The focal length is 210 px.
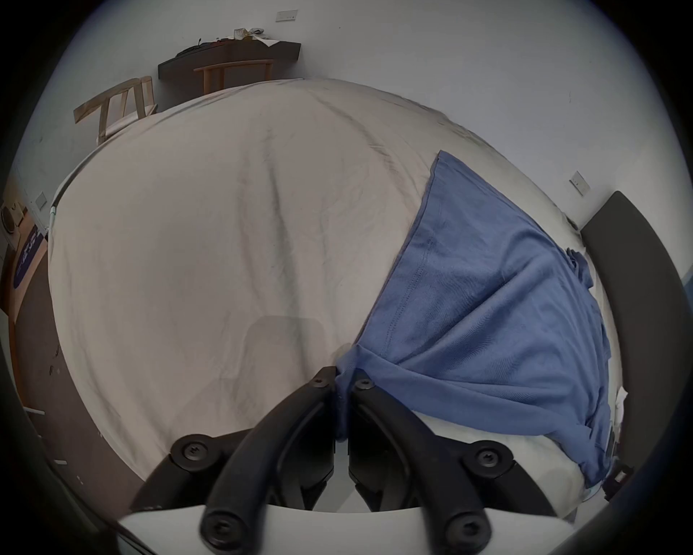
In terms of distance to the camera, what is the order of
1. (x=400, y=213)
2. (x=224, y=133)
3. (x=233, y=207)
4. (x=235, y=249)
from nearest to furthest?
(x=235, y=249)
(x=233, y=207)
(x=400, y=213)
(x=224, y=133)

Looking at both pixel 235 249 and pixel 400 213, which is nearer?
pixel 235 249

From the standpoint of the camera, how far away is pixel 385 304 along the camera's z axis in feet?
0.478

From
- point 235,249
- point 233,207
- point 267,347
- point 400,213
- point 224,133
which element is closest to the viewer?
point 267,347

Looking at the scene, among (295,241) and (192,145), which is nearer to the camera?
(295,241)

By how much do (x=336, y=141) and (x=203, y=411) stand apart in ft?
1.135

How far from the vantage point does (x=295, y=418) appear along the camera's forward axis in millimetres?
60

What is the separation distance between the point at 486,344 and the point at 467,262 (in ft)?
0.289

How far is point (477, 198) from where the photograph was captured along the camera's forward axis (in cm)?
28.8

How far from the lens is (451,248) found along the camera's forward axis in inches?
7.82

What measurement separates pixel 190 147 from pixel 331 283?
29.9 cm

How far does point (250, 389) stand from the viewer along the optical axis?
0.317ft

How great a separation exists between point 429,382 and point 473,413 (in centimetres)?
4.7

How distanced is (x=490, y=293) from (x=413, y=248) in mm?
96

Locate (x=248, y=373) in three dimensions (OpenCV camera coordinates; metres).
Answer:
(-0.056, 0.054, 0.101)

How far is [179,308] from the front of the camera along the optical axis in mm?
107

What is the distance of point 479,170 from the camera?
0.410m

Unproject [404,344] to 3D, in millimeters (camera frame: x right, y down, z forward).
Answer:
(40, 45, 134)

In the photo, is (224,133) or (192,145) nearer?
(192,145)

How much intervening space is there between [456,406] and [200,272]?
7.96 inches

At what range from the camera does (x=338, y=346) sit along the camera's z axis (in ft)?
0.402

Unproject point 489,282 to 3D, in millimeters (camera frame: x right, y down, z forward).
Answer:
(150, 4, 183)

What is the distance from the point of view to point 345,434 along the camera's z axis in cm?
8.2
